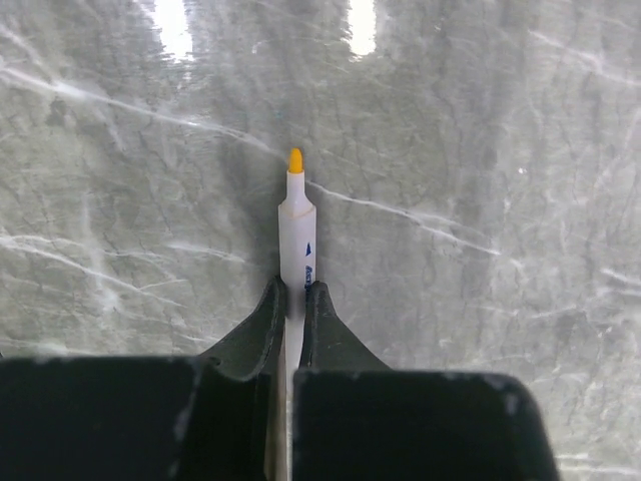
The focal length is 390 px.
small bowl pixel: Not in view.
pixel (485, 17) distance from viewpoint: 11.0 cm.
pixel (63, 272) observed depth: 14.0 cm.
the orange-tipped pen depth (from camera): 13.0 cm.
